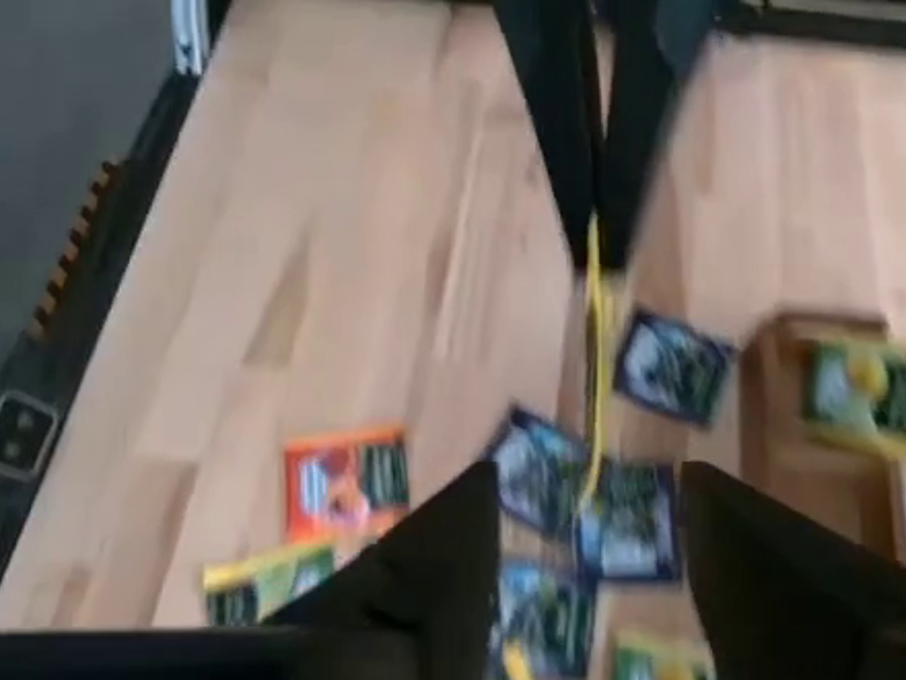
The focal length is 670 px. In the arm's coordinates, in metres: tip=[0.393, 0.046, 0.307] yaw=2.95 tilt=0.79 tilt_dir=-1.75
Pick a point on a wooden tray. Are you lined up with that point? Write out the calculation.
Wooden tray: at (834, 483)
Going straight down, the gripper lands at: (564, 627)
Gap right in the image ≈ 0.171 m
Gap up in the image ≈ 0.086 m
Image right, in the arm's axes = (cos(yaw), sin(yaw)) = (cos(2.95), sin(2.95)) = (-0.982, 0.190)
Image up, in the arm's axes = (-sin(yaw), cos(yaw)) = (-0.190, -0.982)
Move = gap right × image right + gap up × image up = 0.171 × (-0.982, 0.190) + 0.086 × (-0.190, -0.982) = (-0.184, -0.052) m
Goal = tip + move = (0.393, 0.046) + (-0.184, -0.052) = (0.209, -0.006) m
Length of the move = √((-0.184)² + (-0.052)²) = 0.191 m
Lined up (within 0.02 m)? 0.191 ≥ 0.02, so no
